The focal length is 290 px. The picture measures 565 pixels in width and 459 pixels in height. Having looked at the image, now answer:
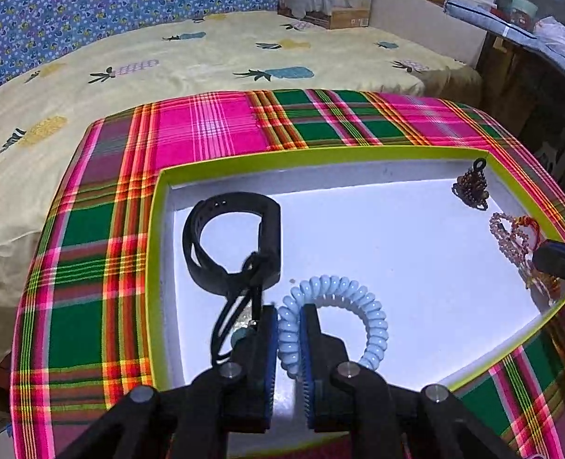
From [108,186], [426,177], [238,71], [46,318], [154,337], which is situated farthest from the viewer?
[238,71]

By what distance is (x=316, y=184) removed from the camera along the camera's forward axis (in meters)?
0.19

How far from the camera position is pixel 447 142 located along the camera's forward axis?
10.92 inches

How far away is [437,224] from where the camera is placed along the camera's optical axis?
0.19 metres

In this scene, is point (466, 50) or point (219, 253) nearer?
point (219, 253)

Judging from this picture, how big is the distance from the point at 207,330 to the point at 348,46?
1.02 m

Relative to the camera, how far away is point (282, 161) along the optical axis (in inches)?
6.94

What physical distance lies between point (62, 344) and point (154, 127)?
20.7 cm

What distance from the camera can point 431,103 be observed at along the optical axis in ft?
1.13

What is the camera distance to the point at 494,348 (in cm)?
12.5

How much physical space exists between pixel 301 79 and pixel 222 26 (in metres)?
0.71

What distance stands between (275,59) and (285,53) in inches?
3.31

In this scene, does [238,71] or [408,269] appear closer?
[408,269]

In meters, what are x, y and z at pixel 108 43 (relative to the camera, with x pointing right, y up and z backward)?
(-0.658, 0.710, -0.773)

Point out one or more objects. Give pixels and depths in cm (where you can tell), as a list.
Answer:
- dark bead bracelet [471, 187]
- pineapple sheet [104, 68]: 61.9 cm
- pale pink bead string [509, 236]
- light-blue spiral coil bracelet [377, 320]
- black cord [230, 316]
- black watch band [221, 241]

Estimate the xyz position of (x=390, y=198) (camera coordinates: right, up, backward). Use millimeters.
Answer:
(79, 23, -200)

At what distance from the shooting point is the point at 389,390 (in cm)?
6.7

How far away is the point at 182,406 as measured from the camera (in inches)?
2.49
